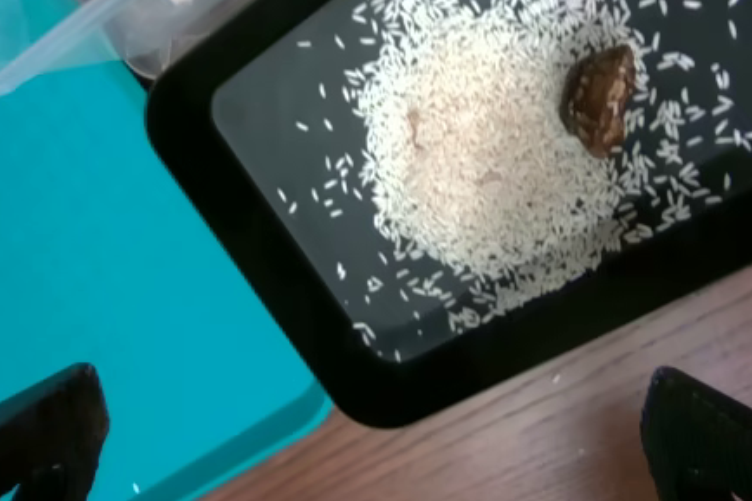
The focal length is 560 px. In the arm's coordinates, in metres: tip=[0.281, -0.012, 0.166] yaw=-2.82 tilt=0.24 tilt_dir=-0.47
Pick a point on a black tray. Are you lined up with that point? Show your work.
Black tray: at (385, 392)
Where the gripper would land: (437, 173)
Error right in the picture ~ -0.021 m
Error up in the picture ~ -0.108 m
Picture right, in the arm's axes = (cos(yaw), sin(yaw)) = (cos(-2.82), sin(-2.82)) = (-0.949, -0.316)
Picture up, in the arm's axes = (-sin(yaw), cos(yaw)) = (0.316, -0.949)
Move = error right * picture right + error up * picture up = -0.021 * (-0.949, -0.316) + (-0.108) * (0.316, -0.949) = (-0.014, 0.109) m
Target = tip + move = (0.281, -0.012) + (-0.014, 0.109) = (0.267, 0.097) m
Distance to move = sqrt((-0.014)**2 + 0.109**2) = 0.110 m
Lined up (within 0.02 m)? 0.110 >= 0.02, so no
